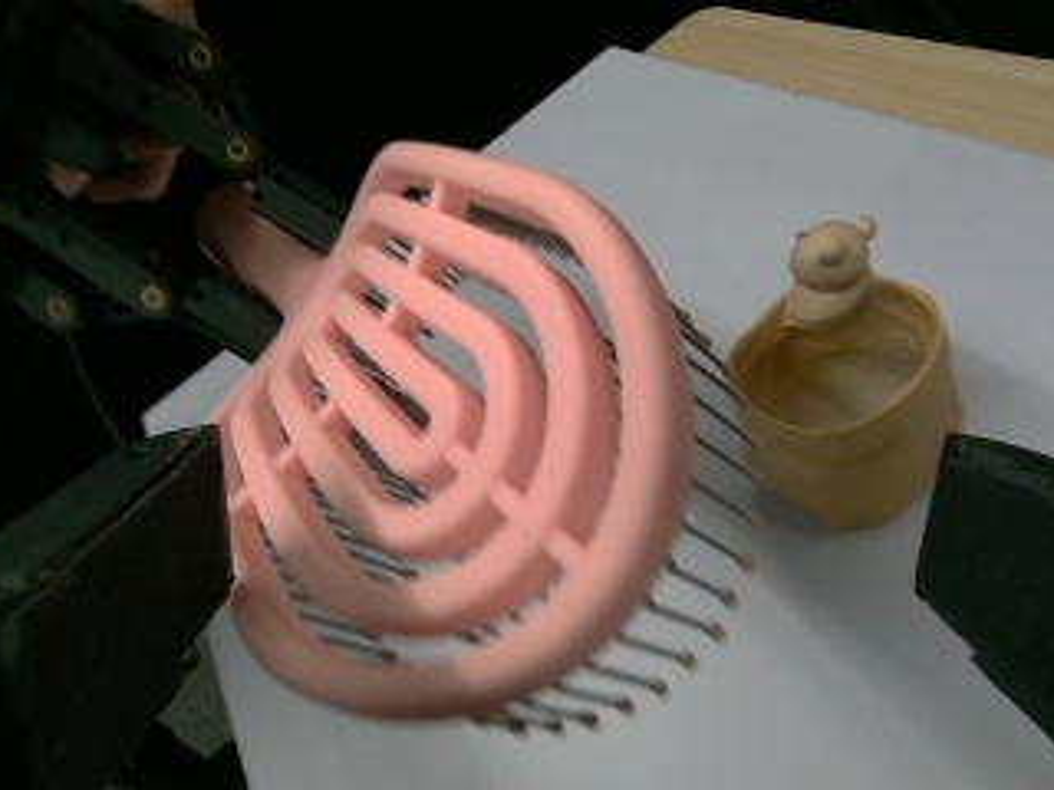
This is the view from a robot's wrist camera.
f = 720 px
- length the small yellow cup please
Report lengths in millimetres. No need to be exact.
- approx. 118 mm
